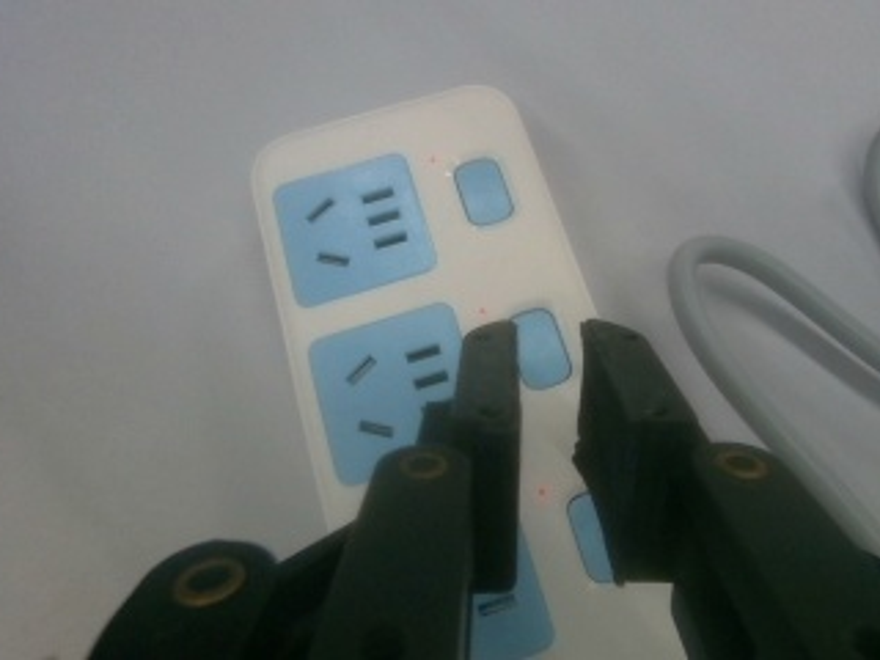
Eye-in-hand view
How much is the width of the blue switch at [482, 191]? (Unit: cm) 1.1cm
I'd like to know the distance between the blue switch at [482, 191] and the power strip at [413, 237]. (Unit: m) 0.021m
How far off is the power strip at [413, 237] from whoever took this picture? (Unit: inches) 5.6in
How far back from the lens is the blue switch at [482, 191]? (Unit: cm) 14.7cm
